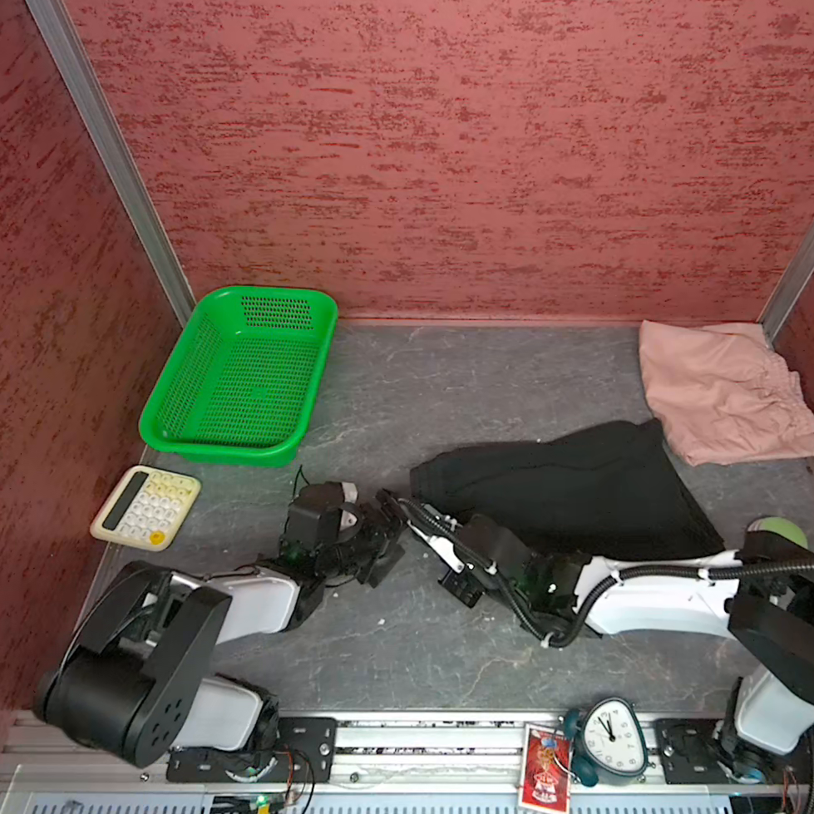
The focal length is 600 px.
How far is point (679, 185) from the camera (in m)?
1.025
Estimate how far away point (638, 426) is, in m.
1.071
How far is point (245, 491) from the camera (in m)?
0.993
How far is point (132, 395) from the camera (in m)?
1.059
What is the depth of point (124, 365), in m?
1.025
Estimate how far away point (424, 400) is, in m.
1.118
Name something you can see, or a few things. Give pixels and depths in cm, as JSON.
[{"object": "pink shorts", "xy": [716, 392], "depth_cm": 108.7}, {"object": "red card packet", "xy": [545, 756], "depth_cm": 73.5}, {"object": "aluminium front rail", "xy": [486, 798], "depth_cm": 72.6}, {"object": "green plastic basket", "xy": [243, 379], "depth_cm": 113.6}, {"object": "white teal alarm clock", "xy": [608, 742], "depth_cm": 72.9}]
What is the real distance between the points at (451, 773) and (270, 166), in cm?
92.6
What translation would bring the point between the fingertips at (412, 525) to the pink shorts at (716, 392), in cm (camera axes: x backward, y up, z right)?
-18.2, 19.8, 53.5
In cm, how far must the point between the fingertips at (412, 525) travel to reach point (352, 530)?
12.3
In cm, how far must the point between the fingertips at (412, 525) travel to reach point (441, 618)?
13.7
